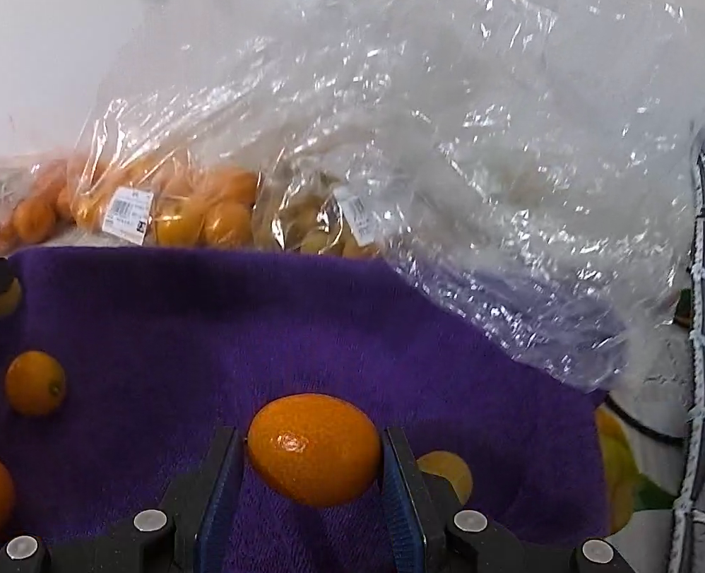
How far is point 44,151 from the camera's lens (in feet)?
1.237

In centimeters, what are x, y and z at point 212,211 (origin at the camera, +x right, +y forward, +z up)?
(-8.9, 27.0, 5.0)

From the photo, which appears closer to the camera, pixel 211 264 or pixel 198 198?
pixel 211 264

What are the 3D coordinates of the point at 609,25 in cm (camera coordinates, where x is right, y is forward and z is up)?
(10.2, 12.5, 10.3)

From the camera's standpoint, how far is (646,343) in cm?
14.6

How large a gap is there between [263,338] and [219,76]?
0.200 metres

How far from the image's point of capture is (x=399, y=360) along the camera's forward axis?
0.195 meters

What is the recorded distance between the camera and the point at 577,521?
10.8 centimetres

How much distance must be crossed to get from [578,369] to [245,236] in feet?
0.680

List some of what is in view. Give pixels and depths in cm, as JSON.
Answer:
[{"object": "orange kumquat", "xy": [312, 450], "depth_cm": 10.2}]

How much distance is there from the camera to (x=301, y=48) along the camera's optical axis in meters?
0.266

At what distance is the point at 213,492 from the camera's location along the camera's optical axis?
8.1 cm

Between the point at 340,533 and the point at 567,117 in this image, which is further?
the point at 567,117

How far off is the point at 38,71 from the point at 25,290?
0.272 metres

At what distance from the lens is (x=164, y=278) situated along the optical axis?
22.0 cm

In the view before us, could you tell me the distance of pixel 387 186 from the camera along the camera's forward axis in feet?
0.722

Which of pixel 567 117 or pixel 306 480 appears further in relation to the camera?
pixel 567 117

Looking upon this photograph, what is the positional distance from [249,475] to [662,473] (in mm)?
186
